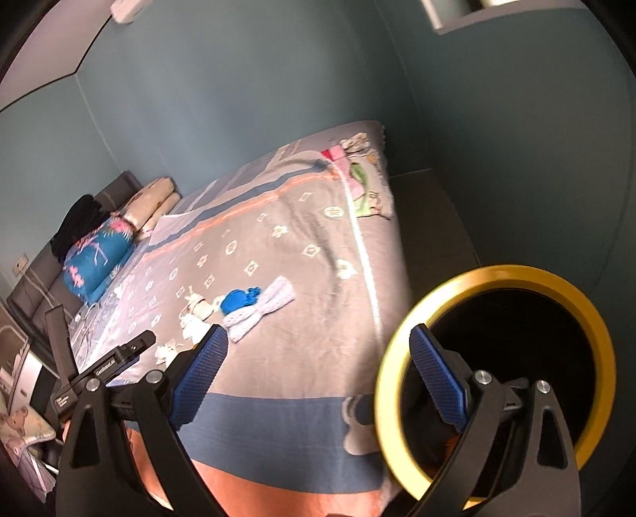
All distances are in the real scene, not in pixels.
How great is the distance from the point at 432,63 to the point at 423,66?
0.16 meters

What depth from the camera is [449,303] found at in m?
0.25

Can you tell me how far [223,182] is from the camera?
157.3 cm

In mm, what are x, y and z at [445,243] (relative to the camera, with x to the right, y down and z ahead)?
(578, -67, 1017)

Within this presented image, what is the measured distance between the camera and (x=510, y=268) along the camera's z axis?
224 millimetres

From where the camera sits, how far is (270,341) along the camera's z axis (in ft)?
1.28

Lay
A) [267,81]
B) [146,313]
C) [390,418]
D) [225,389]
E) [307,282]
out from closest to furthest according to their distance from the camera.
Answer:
[390,418] → [225,389] → [307,282] → [146,313] → [267,81]

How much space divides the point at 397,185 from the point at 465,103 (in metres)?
1.01

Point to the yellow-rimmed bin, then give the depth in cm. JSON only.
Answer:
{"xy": [496, 278], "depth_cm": 22.9}

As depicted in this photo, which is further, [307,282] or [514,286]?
[307,282]

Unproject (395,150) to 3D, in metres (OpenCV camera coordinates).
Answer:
(0.523, -0.741, 1.519)

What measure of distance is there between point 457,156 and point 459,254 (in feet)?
1.38

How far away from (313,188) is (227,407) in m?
0.57

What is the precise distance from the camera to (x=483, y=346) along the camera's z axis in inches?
11.00

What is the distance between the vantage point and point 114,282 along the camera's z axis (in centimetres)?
118.5

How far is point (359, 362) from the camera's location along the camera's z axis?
303mm

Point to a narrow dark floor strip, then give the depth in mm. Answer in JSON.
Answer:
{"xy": [428, 214], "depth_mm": 1211}

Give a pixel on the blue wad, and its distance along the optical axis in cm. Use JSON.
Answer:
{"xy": [239, 299], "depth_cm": 46.9}

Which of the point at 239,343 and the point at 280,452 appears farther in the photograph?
the point at 239,343

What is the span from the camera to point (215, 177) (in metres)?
1.87
